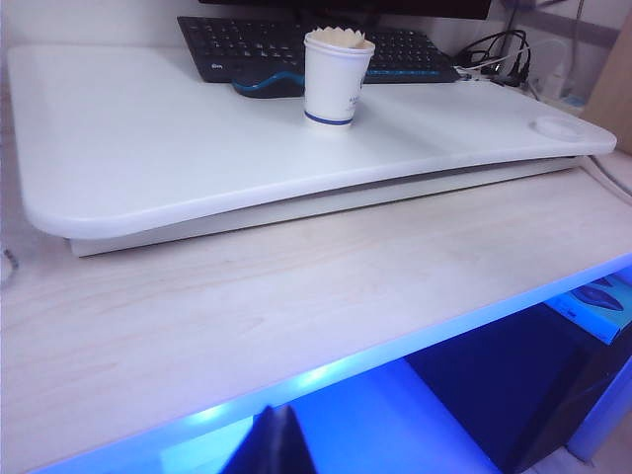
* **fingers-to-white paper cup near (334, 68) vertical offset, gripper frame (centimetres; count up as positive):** 0.9
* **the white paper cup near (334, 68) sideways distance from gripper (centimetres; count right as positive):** 1.5
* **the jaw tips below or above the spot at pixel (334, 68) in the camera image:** below
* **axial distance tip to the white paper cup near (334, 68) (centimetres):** 41.7
